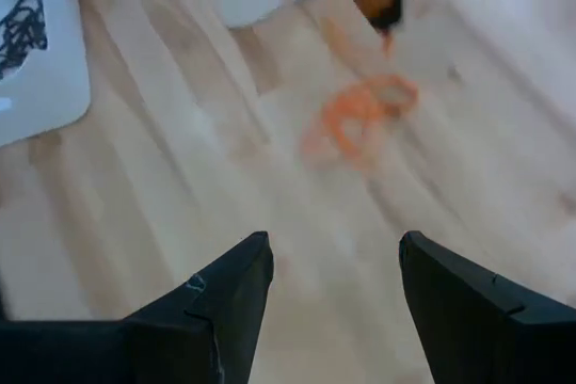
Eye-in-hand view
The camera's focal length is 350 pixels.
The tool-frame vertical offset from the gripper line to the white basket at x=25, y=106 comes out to 20 mm up.
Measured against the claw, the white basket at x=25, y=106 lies left.
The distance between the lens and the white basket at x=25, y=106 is 304 mm.
